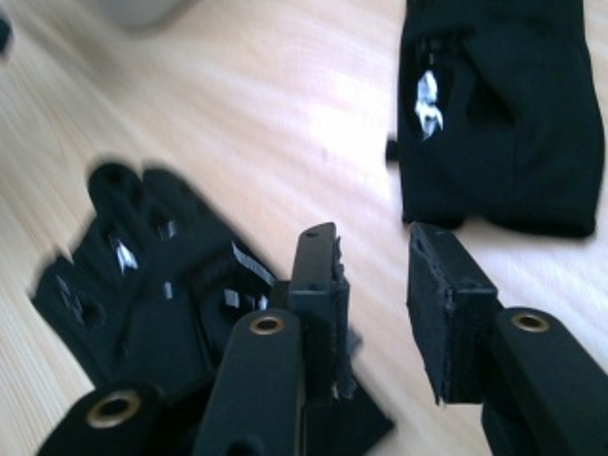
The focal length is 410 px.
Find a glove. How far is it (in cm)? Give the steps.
Location: (143, 303)
Opposite edges: (85, 370), (202, 204)
Apparent size = sqrt((202 - 85)^2 + (370 - 204)^2) = 203 px
Actual size ≈ 9.6 cm
Depth = focal length * actual size / apparent size = 410 * 9.6 / 203 = 19.4 cm
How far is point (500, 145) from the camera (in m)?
0.192
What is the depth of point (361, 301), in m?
0.191
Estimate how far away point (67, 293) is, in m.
0.203
